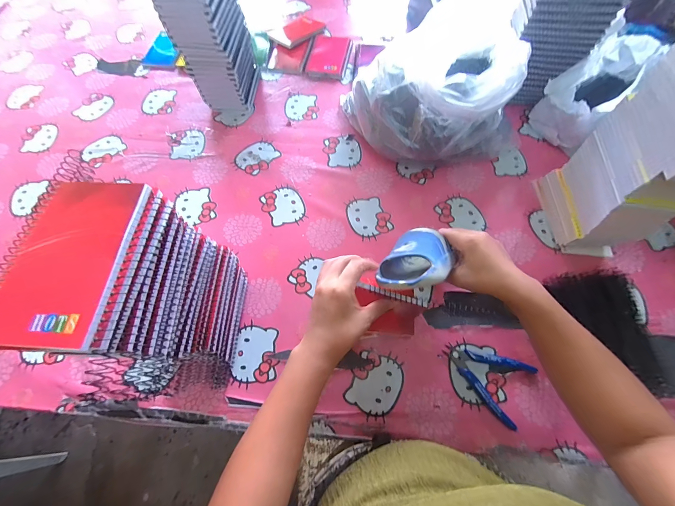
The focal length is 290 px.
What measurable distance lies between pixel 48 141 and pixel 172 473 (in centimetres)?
118.0

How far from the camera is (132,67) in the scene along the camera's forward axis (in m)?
0.707

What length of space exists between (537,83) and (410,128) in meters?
0.303

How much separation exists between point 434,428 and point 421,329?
0.128 metres

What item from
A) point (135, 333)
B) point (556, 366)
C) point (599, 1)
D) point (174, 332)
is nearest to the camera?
point (135, 333)

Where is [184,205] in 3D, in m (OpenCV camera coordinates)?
(-0.284, -0.088, 0.540)

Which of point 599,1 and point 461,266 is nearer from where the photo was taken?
point 461,266

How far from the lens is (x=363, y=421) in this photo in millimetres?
389

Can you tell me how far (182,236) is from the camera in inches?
11.26

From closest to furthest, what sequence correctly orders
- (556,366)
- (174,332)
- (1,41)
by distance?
(174,332) < (556,366) < (1,41)

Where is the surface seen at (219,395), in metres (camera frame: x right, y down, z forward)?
(-0.165, 0.198, 0.406)

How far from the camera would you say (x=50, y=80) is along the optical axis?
70.1 cm

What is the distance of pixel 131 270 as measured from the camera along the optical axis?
0.731 feet

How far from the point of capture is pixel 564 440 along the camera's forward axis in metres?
0.375

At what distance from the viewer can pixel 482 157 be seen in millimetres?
561

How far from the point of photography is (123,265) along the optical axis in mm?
220

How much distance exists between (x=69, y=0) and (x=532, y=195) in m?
1.312

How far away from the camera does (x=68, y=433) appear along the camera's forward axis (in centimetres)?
114.9

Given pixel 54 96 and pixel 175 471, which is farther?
pixel 175 471

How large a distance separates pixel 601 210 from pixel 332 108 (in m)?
0.510

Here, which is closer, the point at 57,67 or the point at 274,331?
the point at 274,331

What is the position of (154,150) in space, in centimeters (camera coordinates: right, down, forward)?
(-37.5, -21.1, 59.9)

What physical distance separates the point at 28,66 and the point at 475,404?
1213mm
